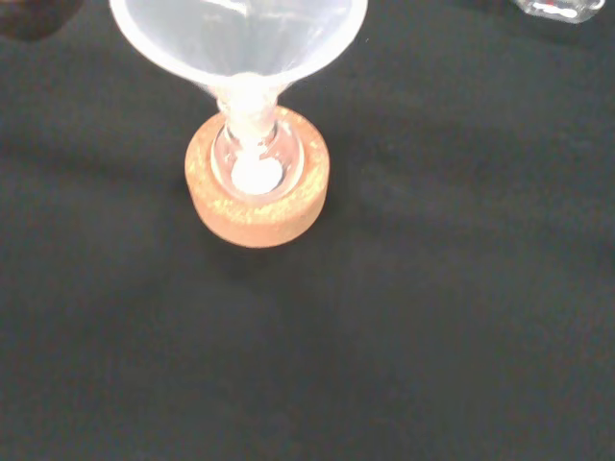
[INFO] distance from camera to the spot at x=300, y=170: 31.7cm.
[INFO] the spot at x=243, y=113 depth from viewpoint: 25.2cm.
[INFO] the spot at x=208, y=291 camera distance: 31.6cm.
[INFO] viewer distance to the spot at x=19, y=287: 31.2cm.
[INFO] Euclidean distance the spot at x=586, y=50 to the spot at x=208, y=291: 29.9cm.
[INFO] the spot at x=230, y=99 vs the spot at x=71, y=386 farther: The spot at x=71, y=386.
